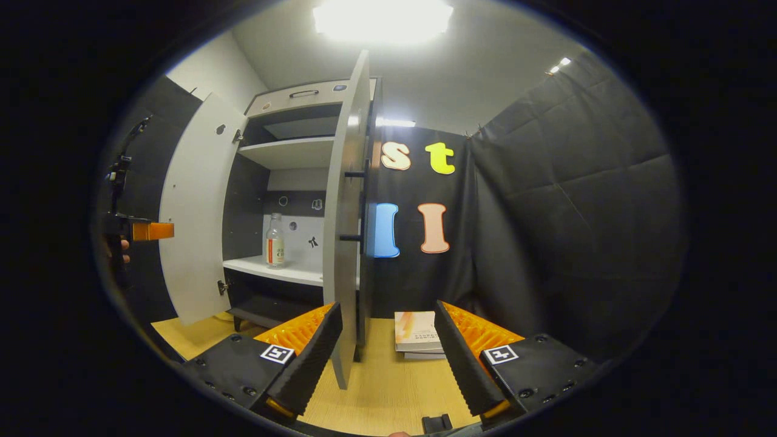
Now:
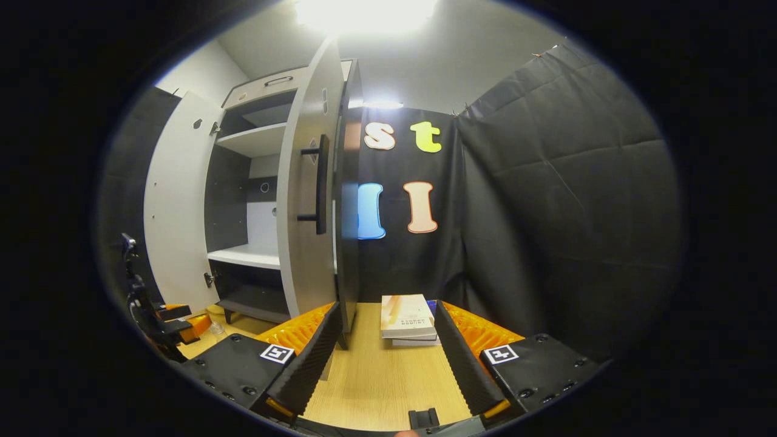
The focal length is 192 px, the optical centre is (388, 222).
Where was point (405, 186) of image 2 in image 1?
[420, 207]
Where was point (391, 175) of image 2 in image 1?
[406, 195]
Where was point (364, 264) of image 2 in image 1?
[378, 282]
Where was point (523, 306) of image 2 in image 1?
[530, 322]
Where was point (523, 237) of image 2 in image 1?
[532, 256]
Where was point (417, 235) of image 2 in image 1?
[430, 255]
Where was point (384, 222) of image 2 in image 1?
[399, 242]
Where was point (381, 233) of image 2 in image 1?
[395, 252]
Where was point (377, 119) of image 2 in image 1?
[394, 139]
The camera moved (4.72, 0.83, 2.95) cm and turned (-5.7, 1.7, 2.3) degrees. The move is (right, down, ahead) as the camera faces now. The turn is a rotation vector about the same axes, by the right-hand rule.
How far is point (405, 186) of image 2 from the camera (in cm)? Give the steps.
In image 1: (420, 207)
Lens distortion: small
Corrected for the turn = (420, 207) rotated by (5.7, -1.7, -2.3) degrees = (414, 187)
Parallax in x = 414 − 405 = 9 px, too small to triangulate
Depth by eye ≈ 106.3 cm
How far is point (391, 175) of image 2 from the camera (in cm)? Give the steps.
In image 1: (406, 195)
Lens distortion: too large to triangulate
Depth by eye ≈ 105.4 cm
